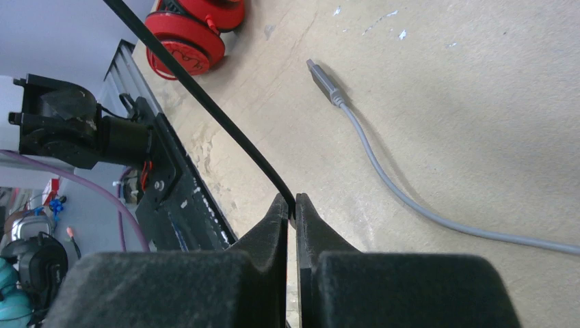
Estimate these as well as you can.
Which side of the frame should the arm head for if it wants to avoid the ear cup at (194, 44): right or left?
=> Right.
The ear cup never gets reached by a sideways scan starting at the image centre if the scan goes which way, left or right?
=> Right.
